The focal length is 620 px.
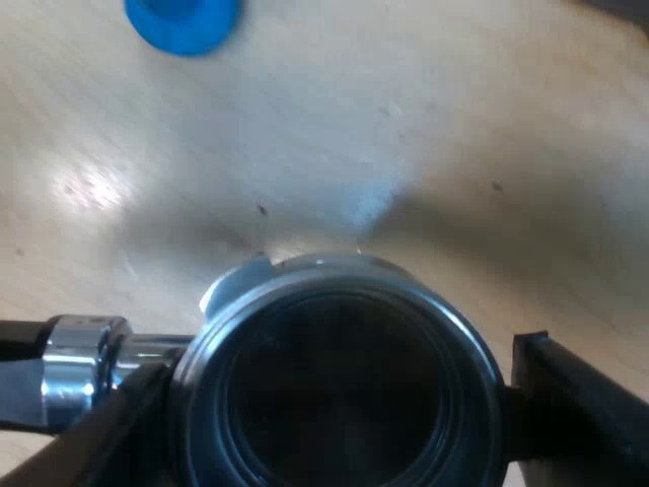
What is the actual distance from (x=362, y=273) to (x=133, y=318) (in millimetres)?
208

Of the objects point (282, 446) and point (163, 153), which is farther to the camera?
point (163, 153)

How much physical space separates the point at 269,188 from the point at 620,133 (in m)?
0.141

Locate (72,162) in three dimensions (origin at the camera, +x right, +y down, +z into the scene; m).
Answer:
(-0.118, -0.042, 0.283)

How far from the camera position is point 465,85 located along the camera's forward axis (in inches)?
9.71

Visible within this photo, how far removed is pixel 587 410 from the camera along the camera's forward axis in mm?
84

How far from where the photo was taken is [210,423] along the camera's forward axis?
108 millimetres

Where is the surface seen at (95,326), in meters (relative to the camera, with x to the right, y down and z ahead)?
(-0.052, 0.015, 0.136)

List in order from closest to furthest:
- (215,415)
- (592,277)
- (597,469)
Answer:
(597,469), (215,415), (592,277)

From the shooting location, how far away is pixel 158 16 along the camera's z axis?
24.6 cm

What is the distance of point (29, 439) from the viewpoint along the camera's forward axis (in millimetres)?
309

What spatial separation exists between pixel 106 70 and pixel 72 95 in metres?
0.020

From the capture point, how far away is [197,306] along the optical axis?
283 mm

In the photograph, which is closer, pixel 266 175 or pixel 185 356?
pixel 185 356

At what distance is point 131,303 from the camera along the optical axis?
11.36 inches

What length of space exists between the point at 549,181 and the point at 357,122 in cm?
8.0

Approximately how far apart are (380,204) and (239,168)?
0.063 meters

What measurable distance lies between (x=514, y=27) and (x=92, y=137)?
0.185m

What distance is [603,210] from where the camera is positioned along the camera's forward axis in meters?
0.244

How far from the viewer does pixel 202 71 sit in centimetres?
26.5

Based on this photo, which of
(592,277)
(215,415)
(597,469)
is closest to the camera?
(597,469)

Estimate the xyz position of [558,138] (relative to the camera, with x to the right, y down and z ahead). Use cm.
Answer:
(8.7, -4.6, 24.3)

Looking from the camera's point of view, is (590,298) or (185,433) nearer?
(185,433)
